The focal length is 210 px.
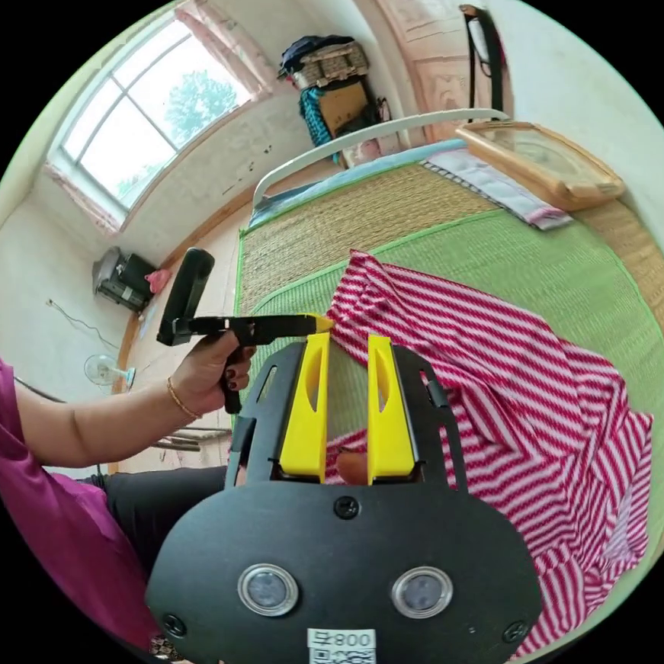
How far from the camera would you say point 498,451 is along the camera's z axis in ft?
0.706

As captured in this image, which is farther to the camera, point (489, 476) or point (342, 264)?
point (342, 264)

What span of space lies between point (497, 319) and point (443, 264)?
0.492 feet

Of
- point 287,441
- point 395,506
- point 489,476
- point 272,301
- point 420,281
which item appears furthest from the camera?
point 272,301

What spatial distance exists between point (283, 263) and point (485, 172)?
2.011 feet

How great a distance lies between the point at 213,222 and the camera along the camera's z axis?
261.5 centimetres

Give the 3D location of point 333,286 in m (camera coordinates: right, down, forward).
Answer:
(0.002, -0.099, 0.459)

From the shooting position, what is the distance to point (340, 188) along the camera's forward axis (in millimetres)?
625

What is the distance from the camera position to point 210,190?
2244 mm

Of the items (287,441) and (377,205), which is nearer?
(287,441)

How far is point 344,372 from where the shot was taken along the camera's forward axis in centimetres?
37.1

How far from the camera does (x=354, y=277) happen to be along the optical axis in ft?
1.430

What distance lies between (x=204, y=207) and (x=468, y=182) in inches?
126.39

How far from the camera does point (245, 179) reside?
2278mm

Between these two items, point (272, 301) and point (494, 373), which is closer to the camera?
point (494, 373)

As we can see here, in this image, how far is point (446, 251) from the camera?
0.380 m

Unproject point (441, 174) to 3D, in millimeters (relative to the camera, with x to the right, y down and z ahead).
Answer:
(301, -461, 471)

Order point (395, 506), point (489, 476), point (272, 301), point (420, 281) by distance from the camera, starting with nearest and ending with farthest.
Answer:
point (395, 506), point (489, 476), point (420, 281), point (272, 301)

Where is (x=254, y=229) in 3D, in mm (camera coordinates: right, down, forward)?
(-291, -380, 723)

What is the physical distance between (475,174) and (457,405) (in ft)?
1.948

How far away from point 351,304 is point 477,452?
13.19 inches

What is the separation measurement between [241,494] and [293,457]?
2.0 cm

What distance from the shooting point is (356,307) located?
1.320 feet
